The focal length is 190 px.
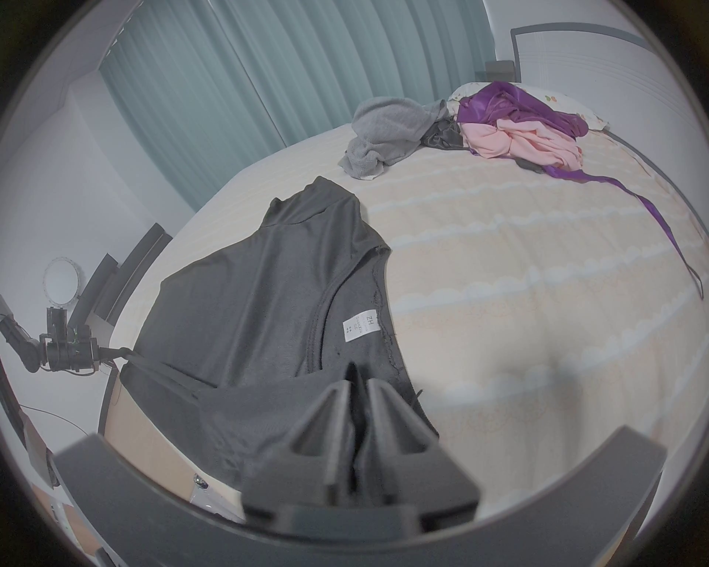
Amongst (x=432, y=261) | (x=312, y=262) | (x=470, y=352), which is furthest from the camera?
(x=312, y=262)

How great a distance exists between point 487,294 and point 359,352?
11.4 centimetres

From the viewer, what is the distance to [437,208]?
21.8 centimetres

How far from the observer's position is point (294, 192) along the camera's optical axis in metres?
0.403

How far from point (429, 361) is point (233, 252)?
35.1 centimetres

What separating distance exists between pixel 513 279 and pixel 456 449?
0.447 ft

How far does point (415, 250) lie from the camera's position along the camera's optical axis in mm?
189

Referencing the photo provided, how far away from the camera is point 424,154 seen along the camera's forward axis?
32.8cm

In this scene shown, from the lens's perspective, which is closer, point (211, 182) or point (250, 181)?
point (250, 181)

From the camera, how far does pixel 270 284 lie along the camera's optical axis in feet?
0.717

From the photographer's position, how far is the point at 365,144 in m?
0.291

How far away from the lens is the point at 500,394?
0.307 ft

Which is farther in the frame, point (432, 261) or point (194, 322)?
point (194, 322)

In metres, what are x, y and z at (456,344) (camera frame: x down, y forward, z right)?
(0.044, 0.125, 0.074)

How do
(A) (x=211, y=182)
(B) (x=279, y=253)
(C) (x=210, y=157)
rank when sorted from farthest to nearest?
1. (A) (x=211, y=182)
2. (C) (x=210, y=157)
3. (B) (x=279, y=253)

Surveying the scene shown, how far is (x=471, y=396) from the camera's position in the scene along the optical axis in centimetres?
10.1

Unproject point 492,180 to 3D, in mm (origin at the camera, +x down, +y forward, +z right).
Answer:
(-150, 220, 201)

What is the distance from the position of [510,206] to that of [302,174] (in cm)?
48.9

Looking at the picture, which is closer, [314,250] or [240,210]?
[314,250]

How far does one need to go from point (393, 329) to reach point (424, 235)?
110 mm

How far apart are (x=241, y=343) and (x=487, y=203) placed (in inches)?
12.71

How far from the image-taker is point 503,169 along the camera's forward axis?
0.228m

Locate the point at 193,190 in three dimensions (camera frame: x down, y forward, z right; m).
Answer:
(-1.094, 1.695, -1.889)
